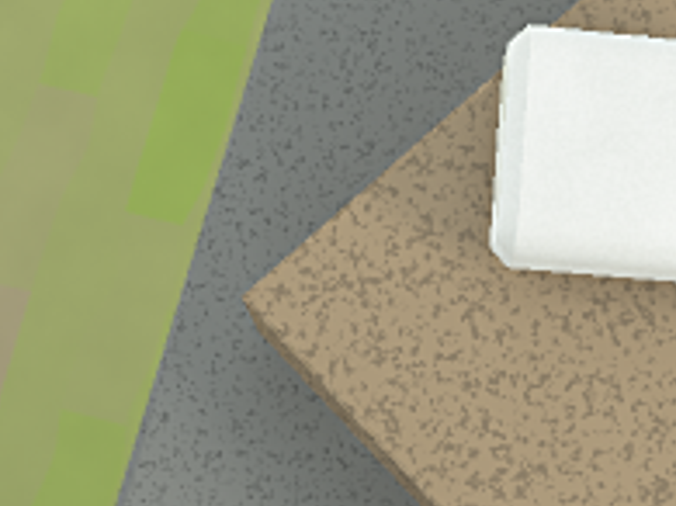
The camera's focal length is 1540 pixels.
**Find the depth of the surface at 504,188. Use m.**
0.239 m

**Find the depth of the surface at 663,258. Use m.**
0.237 m

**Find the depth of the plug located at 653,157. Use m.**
0.237 m

